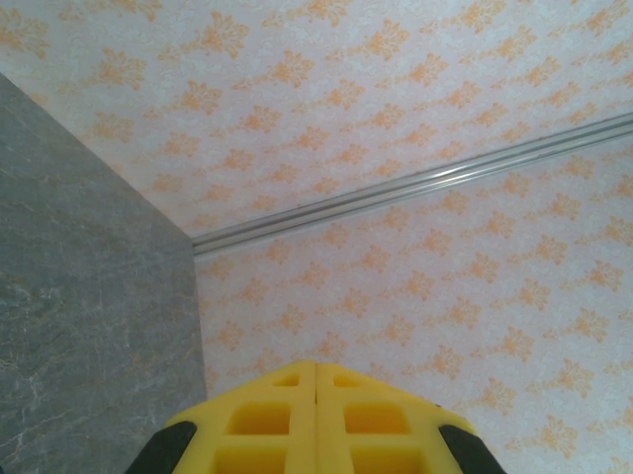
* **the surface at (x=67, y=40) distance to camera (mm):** 395
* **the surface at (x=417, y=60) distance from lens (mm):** 523
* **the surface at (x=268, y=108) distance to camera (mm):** 542
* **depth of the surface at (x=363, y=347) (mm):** 695
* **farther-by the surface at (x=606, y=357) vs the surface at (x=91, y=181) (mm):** 130
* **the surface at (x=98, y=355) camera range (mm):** 417
